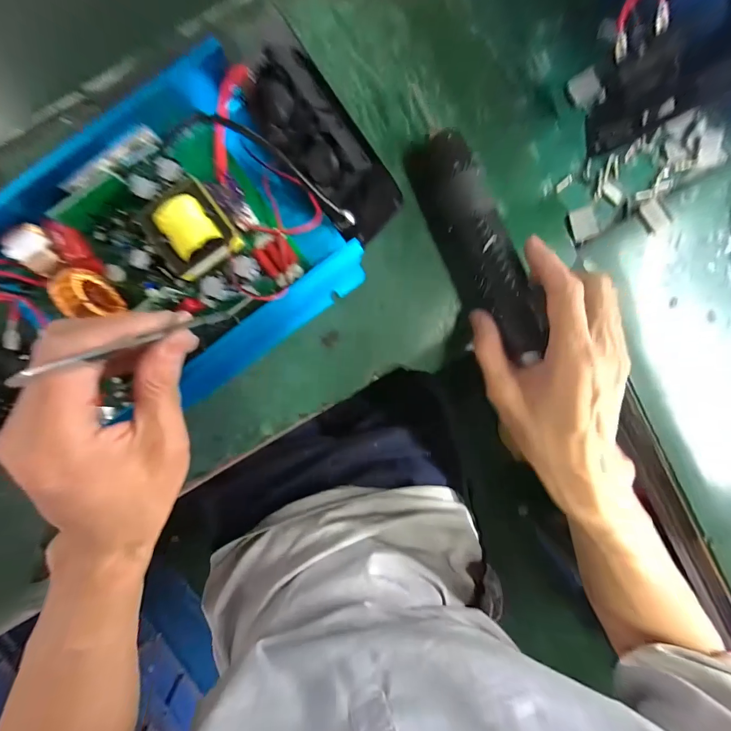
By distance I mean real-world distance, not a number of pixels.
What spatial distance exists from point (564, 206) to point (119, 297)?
33.0cm

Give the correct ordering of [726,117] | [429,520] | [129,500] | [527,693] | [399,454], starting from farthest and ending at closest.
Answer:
[399,454]
[429,520]
[726,117]
[527,693]
[129,500]

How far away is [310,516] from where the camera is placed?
0.38m

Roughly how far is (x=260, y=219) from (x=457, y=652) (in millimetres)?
336

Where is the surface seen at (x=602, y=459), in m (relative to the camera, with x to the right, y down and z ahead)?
(0.153, 0.060, 0.214)

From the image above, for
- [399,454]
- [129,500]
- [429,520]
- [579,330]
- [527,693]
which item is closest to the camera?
[129,500]

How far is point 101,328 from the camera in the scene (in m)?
0.14

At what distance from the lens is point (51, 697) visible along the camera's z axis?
0.608 feet

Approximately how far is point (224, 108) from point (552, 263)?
22.4cm

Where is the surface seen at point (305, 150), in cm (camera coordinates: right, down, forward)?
(-3.7, -13.2, 20.4)

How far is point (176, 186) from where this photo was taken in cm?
20.2

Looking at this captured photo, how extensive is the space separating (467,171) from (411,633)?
13.36 inches

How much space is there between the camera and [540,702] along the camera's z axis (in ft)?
0.68

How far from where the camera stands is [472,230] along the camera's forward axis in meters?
0.23

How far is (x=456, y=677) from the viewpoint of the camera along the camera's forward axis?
0.23 meters

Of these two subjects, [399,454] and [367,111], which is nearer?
[367,111]

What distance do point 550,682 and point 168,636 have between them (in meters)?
0.94

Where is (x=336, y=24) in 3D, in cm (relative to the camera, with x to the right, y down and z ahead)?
(-2.1, -24.3, 23.7)

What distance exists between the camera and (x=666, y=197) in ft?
0.86

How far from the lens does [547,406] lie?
8.20 inches

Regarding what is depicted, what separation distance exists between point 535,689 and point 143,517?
0.857 feet

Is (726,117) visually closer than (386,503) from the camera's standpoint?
Yes
